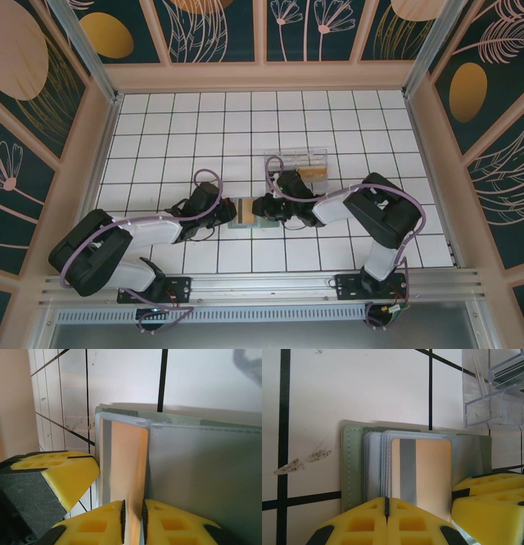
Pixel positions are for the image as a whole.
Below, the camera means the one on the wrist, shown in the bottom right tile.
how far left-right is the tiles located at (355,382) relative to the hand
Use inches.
0.7 in left, approximately.
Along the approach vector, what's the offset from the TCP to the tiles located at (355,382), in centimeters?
Approx. 3.4 cm.
